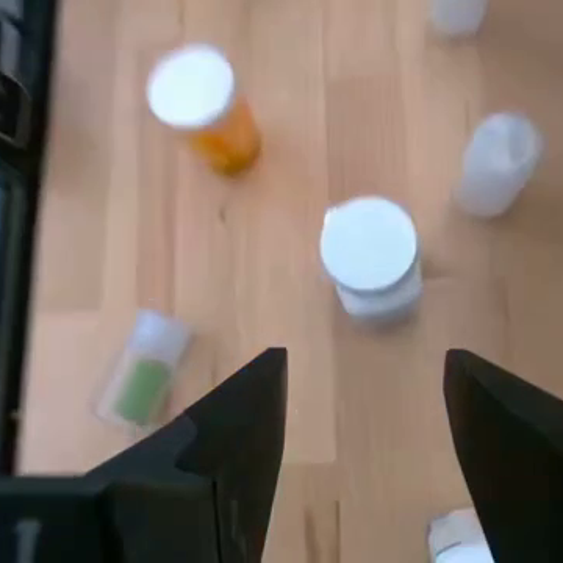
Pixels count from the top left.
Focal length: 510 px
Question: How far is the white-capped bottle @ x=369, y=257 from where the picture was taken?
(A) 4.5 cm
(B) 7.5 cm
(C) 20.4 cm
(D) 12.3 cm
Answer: (C)

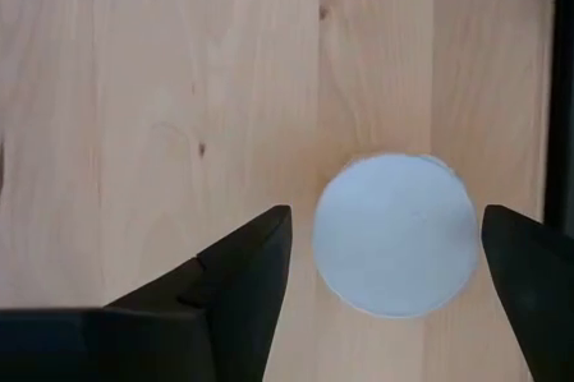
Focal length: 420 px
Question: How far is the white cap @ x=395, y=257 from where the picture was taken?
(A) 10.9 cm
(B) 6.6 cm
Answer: (A)

